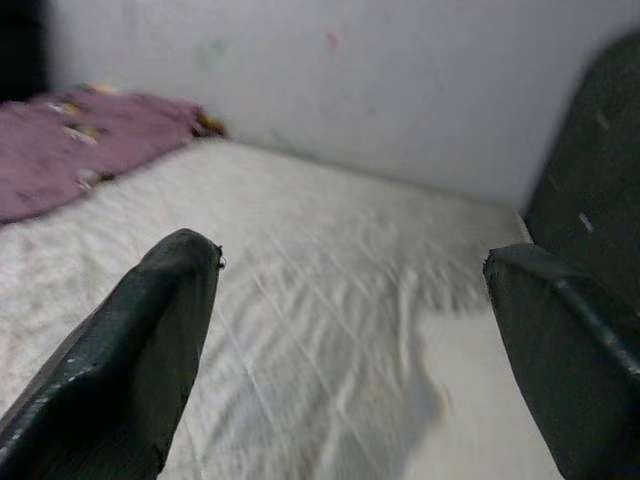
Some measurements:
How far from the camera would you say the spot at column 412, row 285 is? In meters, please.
0.851m from the camera.
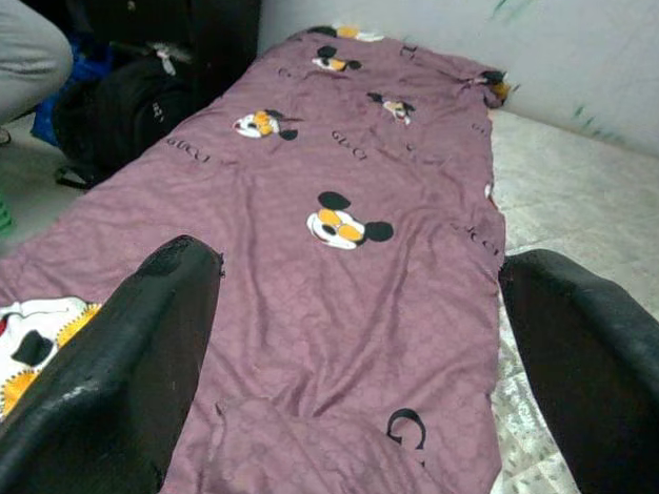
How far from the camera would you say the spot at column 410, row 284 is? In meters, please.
0.606m from the camera.
